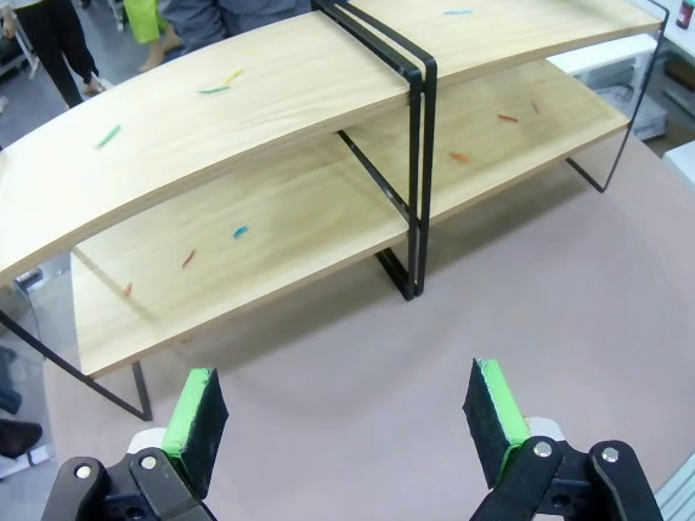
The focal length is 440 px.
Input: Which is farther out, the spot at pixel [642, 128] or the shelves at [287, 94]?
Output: The spot at pixel [642, 128] is further.
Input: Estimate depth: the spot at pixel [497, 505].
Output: Around 7.3 cm.
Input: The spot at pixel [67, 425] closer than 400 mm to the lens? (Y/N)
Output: N.
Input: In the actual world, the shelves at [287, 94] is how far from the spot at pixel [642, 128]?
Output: Close to 192.0 cm.
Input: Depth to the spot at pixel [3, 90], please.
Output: About 267.2 cm from the camera.
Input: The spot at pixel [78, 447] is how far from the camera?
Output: It's 51.5 cm away.
